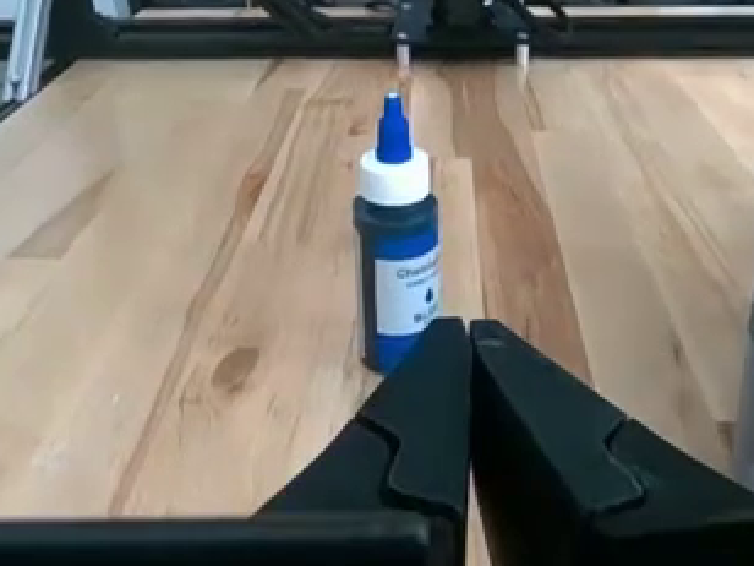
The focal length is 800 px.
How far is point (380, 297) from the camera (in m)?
0.322
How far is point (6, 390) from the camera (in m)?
0.337
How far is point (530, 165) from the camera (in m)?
0.525
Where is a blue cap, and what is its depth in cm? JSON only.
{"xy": [392, 150], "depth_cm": 30.2}
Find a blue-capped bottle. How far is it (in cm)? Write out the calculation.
Pixel: (392, 209)
Opposite edges: (357, 234), (435, 229)
Span in pixels = √((435 − 357)² + (234 − 229)²) = 78 px
Actual span ≈ 3.1 cm
Distance from the camera = focal length × actual span / span in pixels = 800 × 3.1 / 78 = 31.8 cm
